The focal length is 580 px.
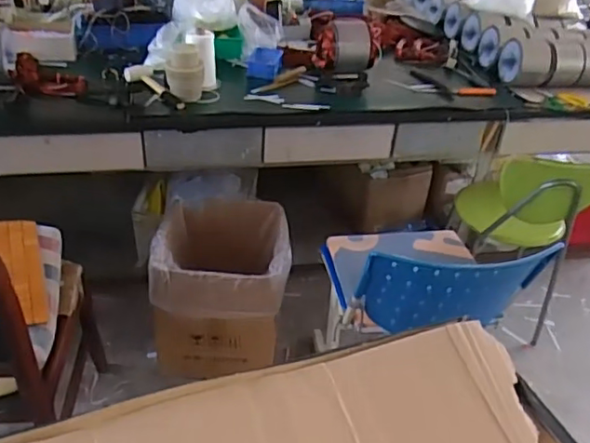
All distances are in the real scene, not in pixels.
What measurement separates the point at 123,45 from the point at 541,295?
1.810 metres

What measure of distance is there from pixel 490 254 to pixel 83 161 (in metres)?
1.599

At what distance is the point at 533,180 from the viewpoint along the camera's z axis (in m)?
1.658

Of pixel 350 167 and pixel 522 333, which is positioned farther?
pixel 350 167

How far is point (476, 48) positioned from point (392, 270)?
136.9cm

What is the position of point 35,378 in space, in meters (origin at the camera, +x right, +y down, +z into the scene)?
(-0.517, 0.313, 1.153)

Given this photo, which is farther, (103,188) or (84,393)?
(103,188)

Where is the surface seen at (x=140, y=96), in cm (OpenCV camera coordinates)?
(-46.1, -37.2, 171.7)

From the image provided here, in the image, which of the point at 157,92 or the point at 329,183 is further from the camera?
the point at 329,183

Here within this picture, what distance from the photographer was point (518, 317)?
2157 millimetres

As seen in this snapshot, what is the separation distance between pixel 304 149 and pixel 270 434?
1259 mm

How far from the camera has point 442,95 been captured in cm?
197.3

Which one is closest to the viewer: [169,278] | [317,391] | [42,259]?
[317,391]

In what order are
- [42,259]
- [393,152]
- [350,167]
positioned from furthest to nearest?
[350,167], [393,152], [42,259]

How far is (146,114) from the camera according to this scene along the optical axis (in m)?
1.685

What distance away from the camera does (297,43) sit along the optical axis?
7.415 feet

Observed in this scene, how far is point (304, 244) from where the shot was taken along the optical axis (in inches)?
102.53

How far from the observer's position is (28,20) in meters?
2.158

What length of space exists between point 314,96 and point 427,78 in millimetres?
417

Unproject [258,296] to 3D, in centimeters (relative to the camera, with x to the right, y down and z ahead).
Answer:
(-10.1, 20.6, 159.0)

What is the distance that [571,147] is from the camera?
7.007 ft

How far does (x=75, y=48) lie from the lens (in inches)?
78.80

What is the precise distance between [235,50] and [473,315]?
1.252 m
